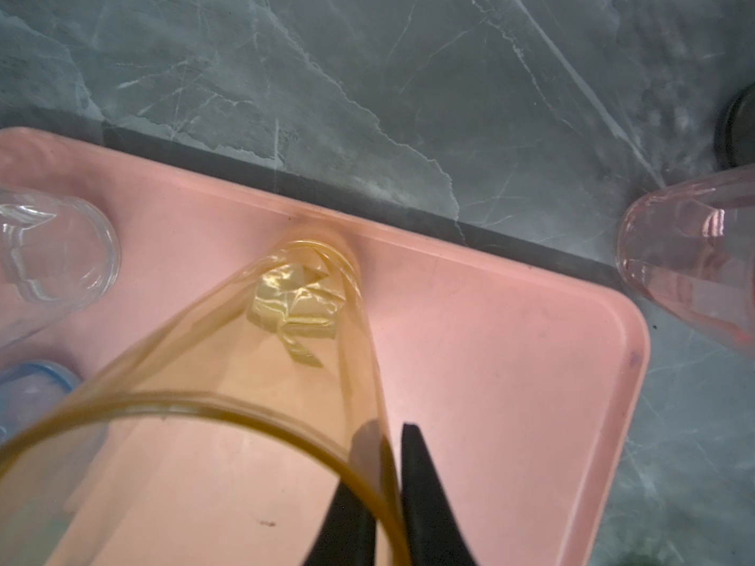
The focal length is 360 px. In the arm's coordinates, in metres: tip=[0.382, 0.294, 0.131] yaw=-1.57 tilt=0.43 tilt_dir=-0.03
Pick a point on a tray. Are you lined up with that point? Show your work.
Tray: at (489, 329)
Going straight down, the gripper lands at: (377, 329)
Error right in the picture: about 0.066 m
Error up in the picture: about 0.000 m
Picture right, in the arm's axes = (cos(yaw), sin(yaw)) = (cos(-1.57), sin(-1.57)) = (0.001, -1.000)
Picture up, in the arm's axes = (-sin(yaw), cos(yaw)) = (1.000, 0.001)
Move = error right * picture right + error up * picture up = 0.066 * (0.001, -1.000) + 0.000 * (1.000, 0.001) = (0.000, -0.066) m
Target = tip + move = (0.382, 0.294) + (0.000, -0.066) = (0.382, 0.228) m
Length of the move = sqrt(0.000^2 + (-0.066)^2) = 0.066 m
Lined up (within 0.02 m)? 0.066 >= 0.02, so no
